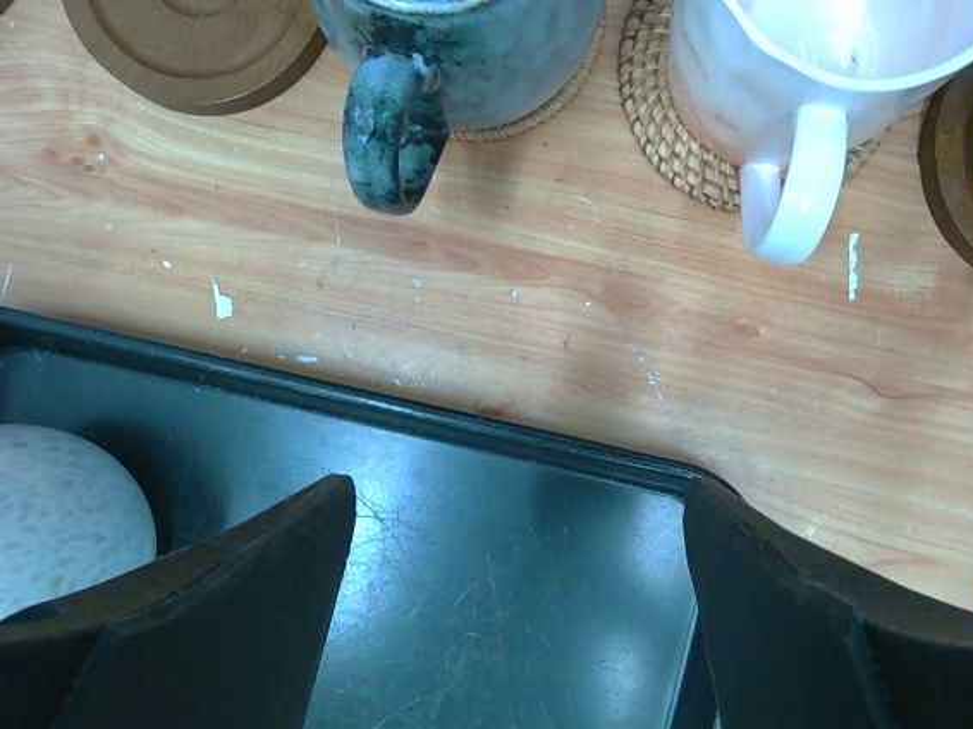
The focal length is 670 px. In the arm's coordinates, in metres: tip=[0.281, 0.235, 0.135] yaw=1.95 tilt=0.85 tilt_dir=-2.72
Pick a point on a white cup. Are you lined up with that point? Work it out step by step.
White cup: pixel (784, 85)
Where the gripper would land if lowered vertically: (540, 454)
Offset right in the image ≈ 0.067 m
Offset up in the image ≈ 0.104 m
Image right, in the arm's axes = (cos(yaw), sin(yaw)) = (cos(1.95), sin(1.95)) = (-0.370, 0.929)
Image up, in the arm's axes = (-sin(yaw), cos(yaw)) = (-0.929, -0.370)
Move = offset right · image right + offset up · image up = 0.067 · (-0.370, 0.929) + 0.104 · (-0.929, -0.370) = (-0.121, 0.024) m
New position = tip + move = (0.281, 0.235) + (-0.121, 0.024) = (0.160, 0.259) m
Length of the move = √((-0.121)² + 0.024²) = 0.123 m
Lined up (within 0.02 m)? 0.123 ≥ 0.02, so no
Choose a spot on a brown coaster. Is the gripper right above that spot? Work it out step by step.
Brown coaster: pixel (193, 55)
Where the gripper would land if lowered vertically: (540, 454)
Offset right in the image ≈ -0.136 m
Offset up in the image ≈ 0.155 m
Image right, in the arm's axes = (cos(yaw), sin(yaw)) = (cos(1.95), sin(1.95)) = (-0.370, 0.929)
Image up, in the arm's axes = (-sin(yaw), cos(yaw)) = (-0.929, -0.370)
Move = offset right · image right + offset up · image up = -0.136 · (-0.370, 0.929) + 0.155 · (-0.929, -0.370) = (-0.094, -0.184) m
New position = tip + move = (0.281, 0.235) + (-0.094, -0.184) = (0.187, 0.051) m
Length of the move = √((-0.094)² + (-0.184)²) = 0.207 m
Lined up (within 0.02 m)? 0.207 ≥ 0.02, so no
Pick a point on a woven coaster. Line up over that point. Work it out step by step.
Woven coaster: pixel (705, 176)
Where the gripper would land if lowered vertically: (540, 454)
Offset right in the image ≈ 0.063 m
Offset up in the image ≈ 0.107 m
Image right, in the arm's axes = (cos(yaw), sin(yaw)) = (cos(1.95), sin(1.95)) = (-0.370, 0.929)
Image up, in the arm's axes = (-sin(yaw), cos(yaw)) = (-0.929, -0.370)
Move = offset right · image right + offset up · image up = 0.063 · (-0.370, 0.929) + 0.107 · (-0.929, -0.370) = (-0.123, 0.019) m
New position = tip + move = (0.281, 0.235) + (-0.123, 0.019) = (0.158, 0.254) m
Length of the move = √((-0.123)² + 0.019²) = 0.124 m
Lined up to begin with (within 0.02 m)? 0.124 ≥ 0.02, so no
